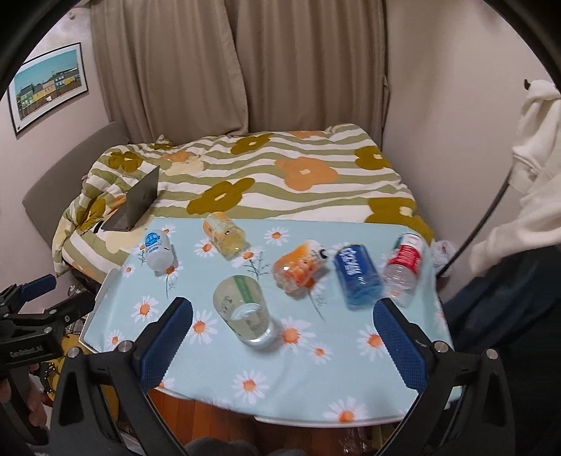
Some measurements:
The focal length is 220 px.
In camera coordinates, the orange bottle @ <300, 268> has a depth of 0.337m.
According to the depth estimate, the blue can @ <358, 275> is 0.312m from the camera.
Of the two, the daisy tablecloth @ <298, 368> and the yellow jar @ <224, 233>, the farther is the yellow jar.
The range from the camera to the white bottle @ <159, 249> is 0.382m.
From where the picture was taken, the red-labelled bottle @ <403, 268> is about 0.311m away.
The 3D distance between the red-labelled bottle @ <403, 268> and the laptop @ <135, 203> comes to 0.995m.
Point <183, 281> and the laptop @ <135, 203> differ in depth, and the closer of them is point <183, 281>.
